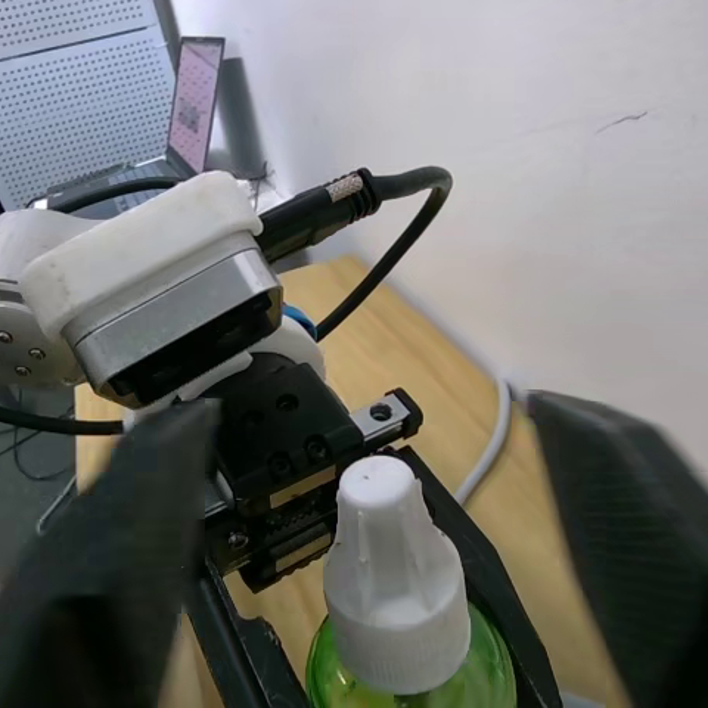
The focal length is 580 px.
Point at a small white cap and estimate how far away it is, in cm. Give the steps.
Pixel: (393, 574)
Edge pixels: (325, 588), (458, 561)
Span in pixels = √((458 − 325)² + (588 − 561)²) = 136 px
Real span ≈ 2.4 cm
Depth = focal length × real span / span in pixels = 580 × 2.4 / 136 = 10.2 cm
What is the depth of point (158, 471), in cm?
7.9
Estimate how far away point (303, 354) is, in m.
0.16
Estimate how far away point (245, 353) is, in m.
0.15
